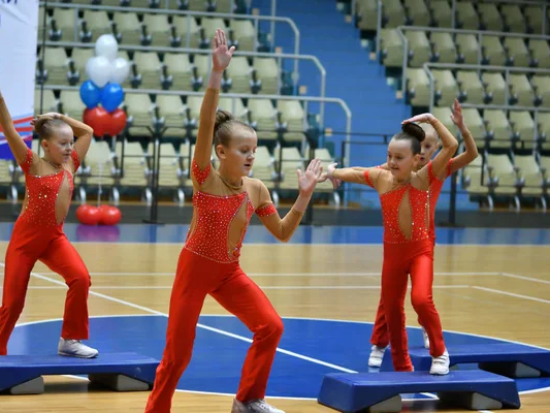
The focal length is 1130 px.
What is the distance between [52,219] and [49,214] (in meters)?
0.04

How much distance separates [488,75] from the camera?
71.6 feet

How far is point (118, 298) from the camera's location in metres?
9.79

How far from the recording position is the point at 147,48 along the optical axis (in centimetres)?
1875

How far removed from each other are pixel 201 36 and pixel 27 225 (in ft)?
45.0

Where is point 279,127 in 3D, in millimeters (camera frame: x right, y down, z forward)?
(68, -1307, 18766)

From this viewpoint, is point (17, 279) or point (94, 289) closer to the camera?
point (17, 279)

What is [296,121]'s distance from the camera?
18907 mm

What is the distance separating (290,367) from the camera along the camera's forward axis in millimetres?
7106

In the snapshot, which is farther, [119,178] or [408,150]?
[119,178]

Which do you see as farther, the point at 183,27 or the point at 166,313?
the point at 183,27

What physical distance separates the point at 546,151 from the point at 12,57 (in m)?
11.4

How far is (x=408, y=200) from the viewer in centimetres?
660

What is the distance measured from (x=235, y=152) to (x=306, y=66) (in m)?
16.6

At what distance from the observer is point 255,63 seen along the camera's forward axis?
1964cm

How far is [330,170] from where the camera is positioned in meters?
6.46

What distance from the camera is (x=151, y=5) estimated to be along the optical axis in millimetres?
20372

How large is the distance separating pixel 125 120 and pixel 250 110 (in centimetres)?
310

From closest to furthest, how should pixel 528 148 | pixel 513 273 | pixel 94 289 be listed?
pixel 94 289
pixel 513 273
pixel 528 148

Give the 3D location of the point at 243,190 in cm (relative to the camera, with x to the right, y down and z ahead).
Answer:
(-15, -8, 534)

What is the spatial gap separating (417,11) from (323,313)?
1433 cm

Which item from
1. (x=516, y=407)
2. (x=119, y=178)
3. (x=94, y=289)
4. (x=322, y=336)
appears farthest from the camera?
(x=119, y=178)

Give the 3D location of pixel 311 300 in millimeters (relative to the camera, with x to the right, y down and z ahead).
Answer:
(322, 842, 10110)
